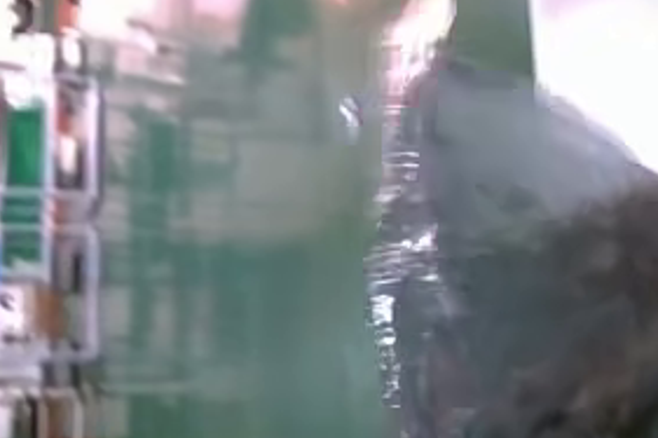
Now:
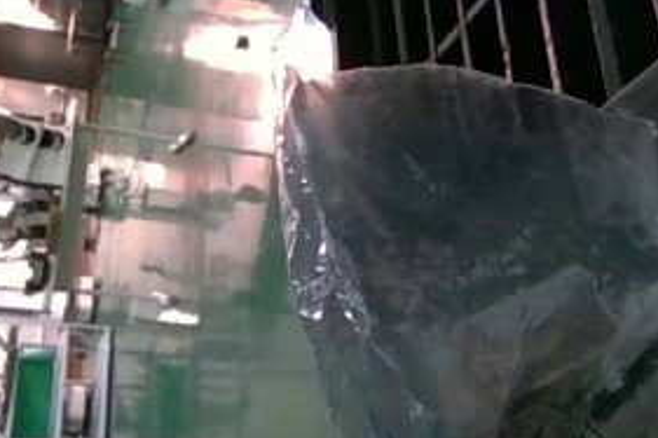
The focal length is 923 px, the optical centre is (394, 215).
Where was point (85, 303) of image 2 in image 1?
[71, 56]
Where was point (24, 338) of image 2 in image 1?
[11, 90]
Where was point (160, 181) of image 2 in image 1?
out of view
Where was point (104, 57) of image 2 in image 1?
out of view
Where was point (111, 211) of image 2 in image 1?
out of view
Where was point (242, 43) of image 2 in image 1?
out of view
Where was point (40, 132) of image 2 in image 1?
out of view
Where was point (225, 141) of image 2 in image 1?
out of view
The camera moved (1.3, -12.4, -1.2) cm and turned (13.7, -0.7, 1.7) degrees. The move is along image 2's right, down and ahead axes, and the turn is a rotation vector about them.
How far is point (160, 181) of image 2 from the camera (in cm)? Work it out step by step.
Match in image 1: out of view, so can't triangulate
Estimated depth ≈ 588.3 cm
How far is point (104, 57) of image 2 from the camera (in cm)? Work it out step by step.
Match in image 1: out of view, so can't triangulate
Estimated depth ≈ 775.0 cm
